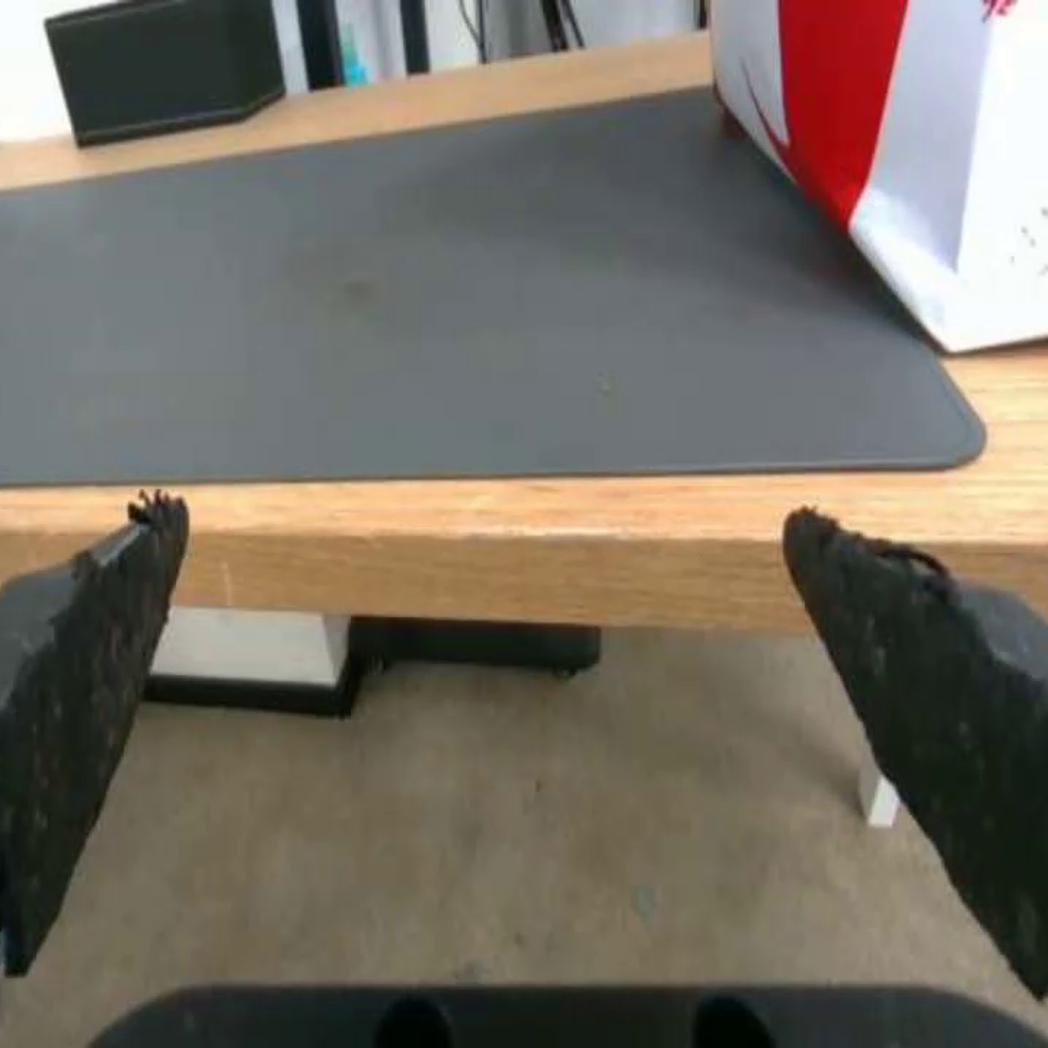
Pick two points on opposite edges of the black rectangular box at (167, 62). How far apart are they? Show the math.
True span ≈ 22.8 cm
Opposite edges: (60, 80), (277, 44)
Span in pixels = √((277 - 60)² + (80 - 44)²) = 220 px
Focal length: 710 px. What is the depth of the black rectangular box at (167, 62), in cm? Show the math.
Distance from the camera = focal length × true span / span in pixels = 710 × 22.8 / 220 = 73.6 cm
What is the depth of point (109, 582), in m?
0.102
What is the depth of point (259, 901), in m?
1.044
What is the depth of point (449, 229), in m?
0.381
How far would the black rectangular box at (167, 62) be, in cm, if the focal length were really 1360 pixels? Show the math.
Distance from the camera = focal length × true span / span in pixels = 1360 × 22.8 / 220 = 140.9 cm
